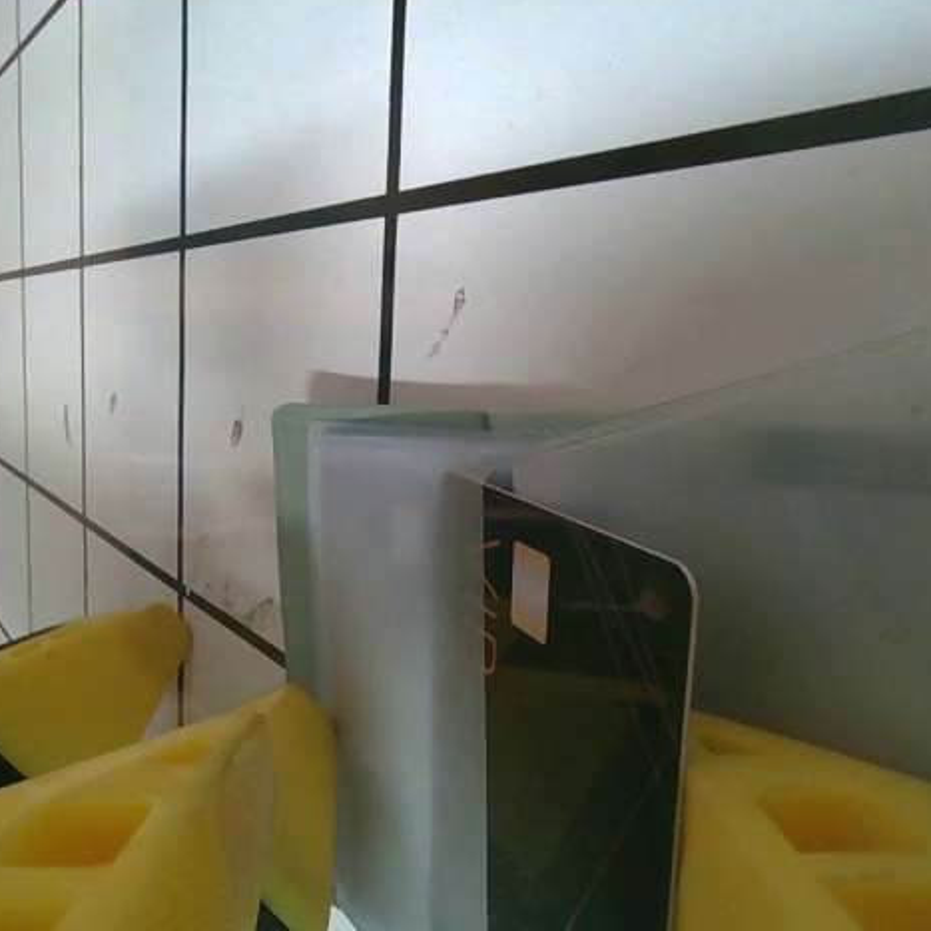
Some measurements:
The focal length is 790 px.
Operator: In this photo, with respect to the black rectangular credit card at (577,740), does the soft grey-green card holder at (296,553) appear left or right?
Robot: left
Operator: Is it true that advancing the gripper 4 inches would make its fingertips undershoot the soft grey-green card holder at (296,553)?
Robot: No
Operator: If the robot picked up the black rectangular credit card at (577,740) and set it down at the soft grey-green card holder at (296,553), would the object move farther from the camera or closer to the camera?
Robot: farther
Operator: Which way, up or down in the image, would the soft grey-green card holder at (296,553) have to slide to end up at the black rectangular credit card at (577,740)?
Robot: down
